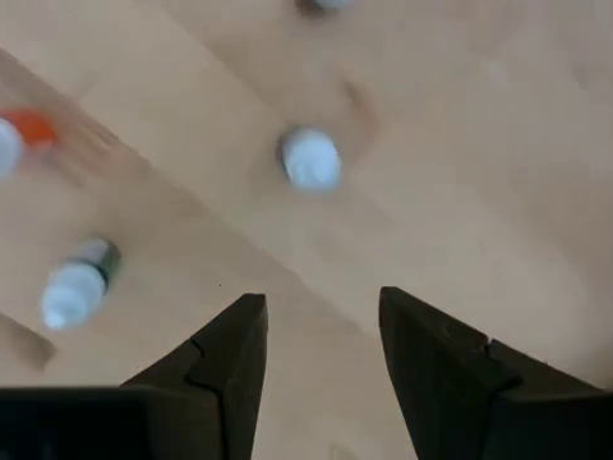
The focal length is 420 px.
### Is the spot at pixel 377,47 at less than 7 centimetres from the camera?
No

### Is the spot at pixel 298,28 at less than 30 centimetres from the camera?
Yes

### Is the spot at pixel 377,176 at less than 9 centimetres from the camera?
No

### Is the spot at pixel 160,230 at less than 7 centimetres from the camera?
No

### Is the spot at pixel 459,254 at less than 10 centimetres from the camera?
No

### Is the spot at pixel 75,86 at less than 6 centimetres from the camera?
No

